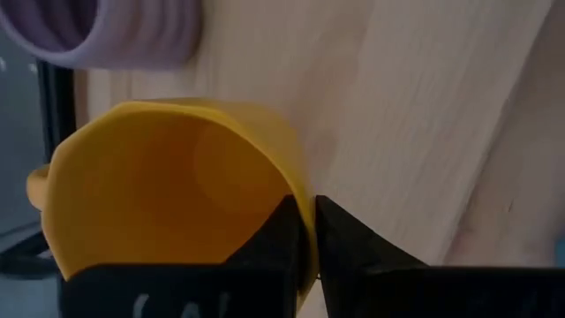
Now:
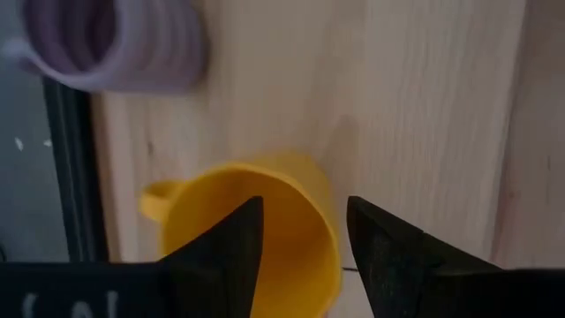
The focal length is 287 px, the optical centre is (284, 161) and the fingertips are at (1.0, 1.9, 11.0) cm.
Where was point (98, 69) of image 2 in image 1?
[82, 43]
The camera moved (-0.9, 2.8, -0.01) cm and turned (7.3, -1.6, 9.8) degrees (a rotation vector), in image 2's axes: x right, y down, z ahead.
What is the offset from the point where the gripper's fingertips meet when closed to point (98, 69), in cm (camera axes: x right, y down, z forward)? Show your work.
In image 1: (82, 43)
Lens distortion: small
Without the rotation = (82, 43) rotated by (-7.3, 1.6, -9.8) degrees = (87, 118)
Parallax in y = 118 - 69 = 49 px
Pixels from centre = 118 - 161 = -43 px
Depth = (focal length × move down - pixels from centre × move ahead) / parallax = (287 × 2.8 - (-43) × (-0.01)) / 49 = (803.6 - 0.43) / 49 = 803.17 / 49 = 16.4 cm
Right of the camera ≈ -10.8 cm
Down from the camera ≈ -5.4 cm
From the fingertips = (right, down, depth) - fingertips = (-10.8, -5.4, 16.4) - (1.0, 1.9, 11.0) = (-11.8, -7.3, 5.4) cm
Between the fingers? no
